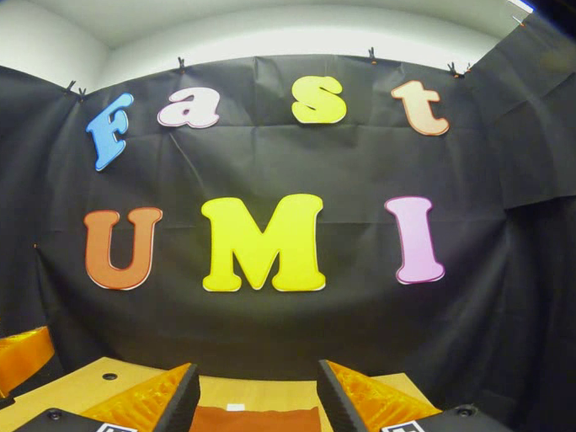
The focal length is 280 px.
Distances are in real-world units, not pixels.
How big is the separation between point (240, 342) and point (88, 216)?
0.72 metres

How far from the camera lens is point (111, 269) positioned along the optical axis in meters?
0.76

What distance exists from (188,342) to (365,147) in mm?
944

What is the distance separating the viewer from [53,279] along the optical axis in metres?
0.67

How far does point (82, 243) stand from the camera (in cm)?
73.8

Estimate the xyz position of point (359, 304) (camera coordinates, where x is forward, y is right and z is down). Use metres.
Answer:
(0.752, 0.220, 0.293)

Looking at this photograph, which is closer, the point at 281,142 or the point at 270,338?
the point at 270,338

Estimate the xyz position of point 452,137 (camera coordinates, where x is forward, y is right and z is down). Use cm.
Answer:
(89.2, 66.0, -37.3)

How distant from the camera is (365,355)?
732 mm

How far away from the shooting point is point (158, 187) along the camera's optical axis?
838 mm

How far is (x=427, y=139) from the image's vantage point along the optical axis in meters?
0.89

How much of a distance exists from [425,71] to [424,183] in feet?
2.21

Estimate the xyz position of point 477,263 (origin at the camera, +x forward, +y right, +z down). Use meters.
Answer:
(0.777, 0.685, 0.159)

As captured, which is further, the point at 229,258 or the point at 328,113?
the point at 328,113

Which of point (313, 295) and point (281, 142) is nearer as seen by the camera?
point (313, 295)

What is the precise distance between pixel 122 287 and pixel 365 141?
1005 mm

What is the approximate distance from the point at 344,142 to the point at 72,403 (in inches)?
49.06

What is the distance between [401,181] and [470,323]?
2.047ft

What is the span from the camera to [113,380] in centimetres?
56.9

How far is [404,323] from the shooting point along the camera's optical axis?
0.75 m

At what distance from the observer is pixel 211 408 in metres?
0.51
